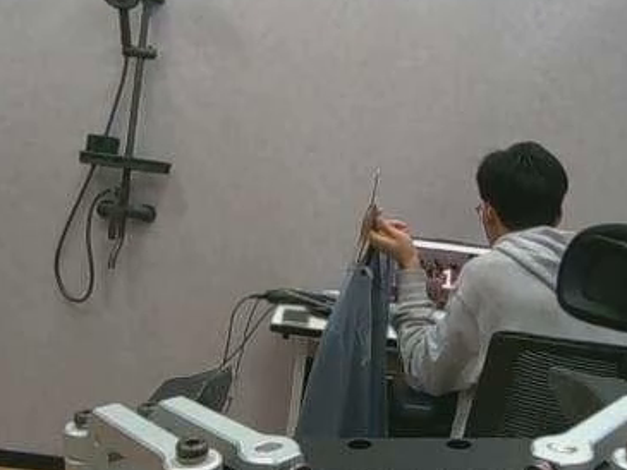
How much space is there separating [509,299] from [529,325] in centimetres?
6.0

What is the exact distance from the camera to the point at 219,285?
92.02 inches

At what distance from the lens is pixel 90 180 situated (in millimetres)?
2318

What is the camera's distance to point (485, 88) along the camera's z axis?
2.25 metres

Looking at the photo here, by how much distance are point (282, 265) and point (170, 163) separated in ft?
1.67

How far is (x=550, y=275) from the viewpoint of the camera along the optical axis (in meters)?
1.24

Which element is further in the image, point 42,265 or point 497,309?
point 42,265

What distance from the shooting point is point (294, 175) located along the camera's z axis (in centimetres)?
229.8

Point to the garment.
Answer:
(349, 350)

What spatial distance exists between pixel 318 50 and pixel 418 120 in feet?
1.35

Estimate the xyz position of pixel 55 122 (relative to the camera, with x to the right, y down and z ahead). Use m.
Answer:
(-0.860, -0.378, 2.309)

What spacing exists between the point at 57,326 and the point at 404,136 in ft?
4.44

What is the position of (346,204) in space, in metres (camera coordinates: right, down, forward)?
(0.114, -0.103, 2.300)

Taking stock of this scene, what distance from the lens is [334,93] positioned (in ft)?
7.45

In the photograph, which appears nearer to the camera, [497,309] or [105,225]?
[497,309]

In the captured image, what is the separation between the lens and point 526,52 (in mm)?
2233

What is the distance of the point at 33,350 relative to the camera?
93.53 inches
